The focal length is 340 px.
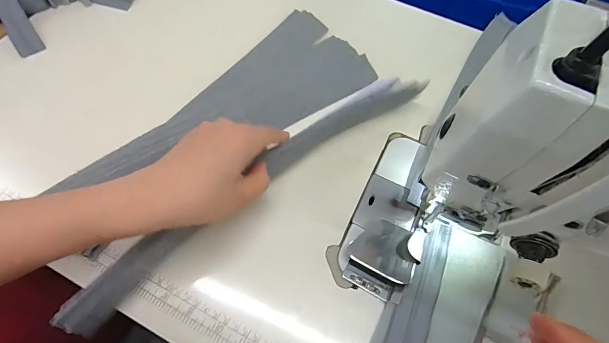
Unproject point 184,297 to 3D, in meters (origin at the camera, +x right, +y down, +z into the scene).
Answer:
(-0.108, 0.113, 0.293)

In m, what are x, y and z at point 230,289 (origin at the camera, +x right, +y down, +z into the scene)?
(-0.067, 0.108, 0.301)

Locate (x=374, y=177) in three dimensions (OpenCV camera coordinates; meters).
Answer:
(0.075, 0.007, 0.372)

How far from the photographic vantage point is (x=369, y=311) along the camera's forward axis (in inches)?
12.09

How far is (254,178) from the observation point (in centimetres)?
28.7

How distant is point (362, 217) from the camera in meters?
0.35

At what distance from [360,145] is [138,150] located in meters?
0.24

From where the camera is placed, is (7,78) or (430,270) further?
(7,78)

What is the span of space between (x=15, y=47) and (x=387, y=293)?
0.52 metres

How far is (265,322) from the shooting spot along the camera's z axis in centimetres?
29.1

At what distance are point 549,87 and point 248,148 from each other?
0.19 m

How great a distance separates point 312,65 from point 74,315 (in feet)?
1.16

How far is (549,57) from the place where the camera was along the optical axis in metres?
0.16

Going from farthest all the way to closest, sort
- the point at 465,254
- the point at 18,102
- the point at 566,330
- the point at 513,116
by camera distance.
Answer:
the point at 18,102
the point at 465,254
the point at 566,330
the point at 513,116

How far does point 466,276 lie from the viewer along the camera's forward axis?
0.32 m

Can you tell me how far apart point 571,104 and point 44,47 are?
52.7 cm

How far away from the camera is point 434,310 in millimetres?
302

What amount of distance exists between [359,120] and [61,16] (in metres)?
0.42

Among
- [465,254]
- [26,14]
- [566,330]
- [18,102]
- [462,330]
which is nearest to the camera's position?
[566,330]

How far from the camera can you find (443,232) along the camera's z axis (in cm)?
34.0

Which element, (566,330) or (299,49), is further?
(299,49)

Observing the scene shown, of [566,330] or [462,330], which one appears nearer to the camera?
[566,330]

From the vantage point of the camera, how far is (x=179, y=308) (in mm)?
288
